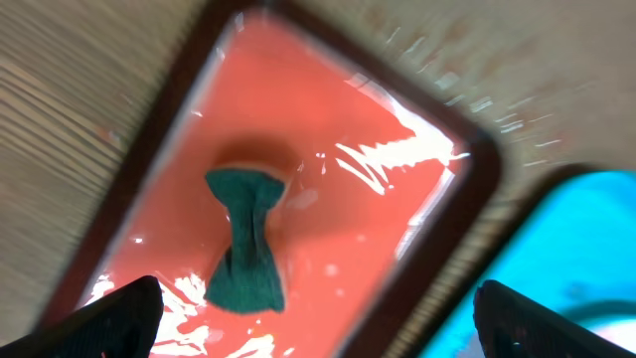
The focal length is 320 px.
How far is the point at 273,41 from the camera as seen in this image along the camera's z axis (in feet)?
0.635

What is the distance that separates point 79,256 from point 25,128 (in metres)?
0.086

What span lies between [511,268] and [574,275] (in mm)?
54

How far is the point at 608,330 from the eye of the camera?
25.5 centimetres

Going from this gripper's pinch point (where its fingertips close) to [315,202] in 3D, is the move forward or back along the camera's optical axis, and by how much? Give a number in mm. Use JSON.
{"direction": "forward", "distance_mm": 120}

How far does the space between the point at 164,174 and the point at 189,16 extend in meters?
0.097

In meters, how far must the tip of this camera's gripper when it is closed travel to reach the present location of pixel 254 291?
0.110

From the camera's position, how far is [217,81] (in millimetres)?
195

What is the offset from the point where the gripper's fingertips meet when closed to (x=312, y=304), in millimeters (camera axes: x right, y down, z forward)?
(-4, 55, 133)

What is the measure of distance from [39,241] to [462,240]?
288mm

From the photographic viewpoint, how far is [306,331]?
23.2cm

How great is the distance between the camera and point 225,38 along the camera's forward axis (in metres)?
0.190

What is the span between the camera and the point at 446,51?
0.210 metres

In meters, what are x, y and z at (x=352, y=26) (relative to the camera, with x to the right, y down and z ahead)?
(0.021, -0.097, 0.203)

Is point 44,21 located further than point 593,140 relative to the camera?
No

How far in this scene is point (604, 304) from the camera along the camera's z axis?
0.823 ft

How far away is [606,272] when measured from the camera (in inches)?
9.69

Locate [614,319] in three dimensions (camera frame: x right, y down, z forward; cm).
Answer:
(23.4, 11.1, 25.4)

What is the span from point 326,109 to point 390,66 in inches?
1.99

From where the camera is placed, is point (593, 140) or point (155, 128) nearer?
point (155, 128)

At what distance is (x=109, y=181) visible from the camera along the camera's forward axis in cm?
20.6

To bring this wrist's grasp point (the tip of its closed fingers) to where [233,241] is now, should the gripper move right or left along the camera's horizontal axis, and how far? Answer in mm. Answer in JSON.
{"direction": "left", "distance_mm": 49}

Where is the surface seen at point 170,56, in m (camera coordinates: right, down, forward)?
(-0.092, -0.076, 0.197)

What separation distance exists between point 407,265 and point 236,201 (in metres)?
0.128
